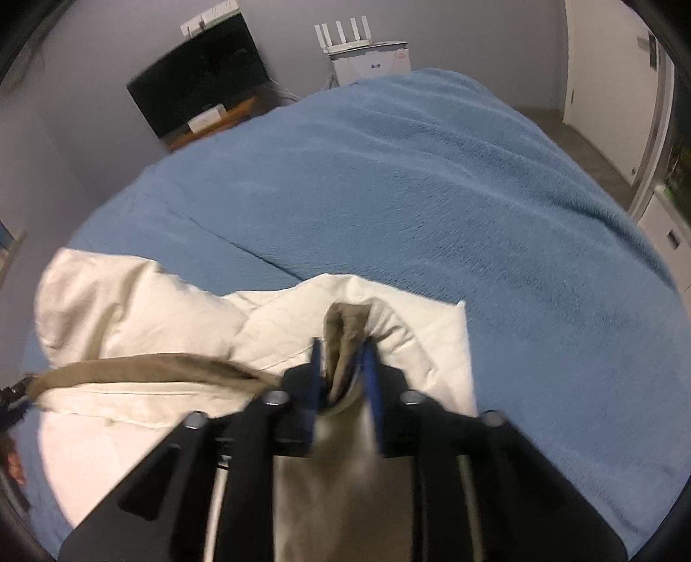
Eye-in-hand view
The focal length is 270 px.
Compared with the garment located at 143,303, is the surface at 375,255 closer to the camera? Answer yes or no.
No.
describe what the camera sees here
A black gripper is over a cream garment with brownish trim lying on a blue blanket, with a dark screen, a white device with upright antennas and a doorway in the background.
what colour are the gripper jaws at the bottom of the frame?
The gripper jaws are black.
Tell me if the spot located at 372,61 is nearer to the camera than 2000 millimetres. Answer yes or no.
Yes.
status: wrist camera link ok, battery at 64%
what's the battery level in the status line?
64%
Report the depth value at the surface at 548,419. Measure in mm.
Around 131 millimetres.
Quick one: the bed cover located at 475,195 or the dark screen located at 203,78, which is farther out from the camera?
The dark screen is further away.
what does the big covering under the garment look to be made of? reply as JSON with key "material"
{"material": "soft fleece-like fabric"}
